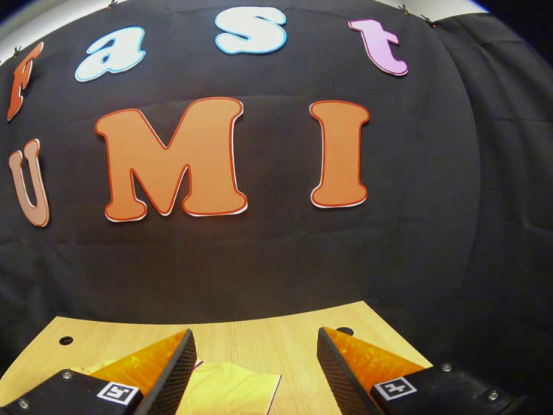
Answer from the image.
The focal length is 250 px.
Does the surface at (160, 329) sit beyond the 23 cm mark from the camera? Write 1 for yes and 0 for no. 1
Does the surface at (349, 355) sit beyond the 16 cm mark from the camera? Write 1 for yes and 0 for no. 0
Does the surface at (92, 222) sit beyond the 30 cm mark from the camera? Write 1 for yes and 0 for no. 1
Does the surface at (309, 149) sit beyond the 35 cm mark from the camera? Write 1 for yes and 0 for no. 1
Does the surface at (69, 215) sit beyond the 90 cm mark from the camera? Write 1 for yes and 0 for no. 0
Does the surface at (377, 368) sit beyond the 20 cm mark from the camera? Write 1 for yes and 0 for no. 0
